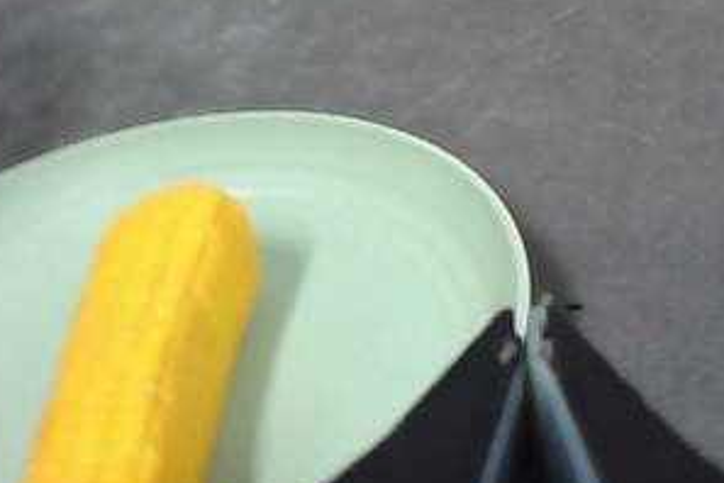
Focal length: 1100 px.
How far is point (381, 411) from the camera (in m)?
0.281
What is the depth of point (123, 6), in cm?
50.2
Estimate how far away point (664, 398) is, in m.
0.282
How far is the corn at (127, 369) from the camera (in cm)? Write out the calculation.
Real size ~ 3.9 cm
Endpoints: (64, 353), (225, 394)
Apparent size = sqrt((225 - 64)**2 + (394 - 353)**2) = 166 px
Distance from the camera = focal length * real size / apparent size = 1100 * 3.9 / 166 = 25.8 cm
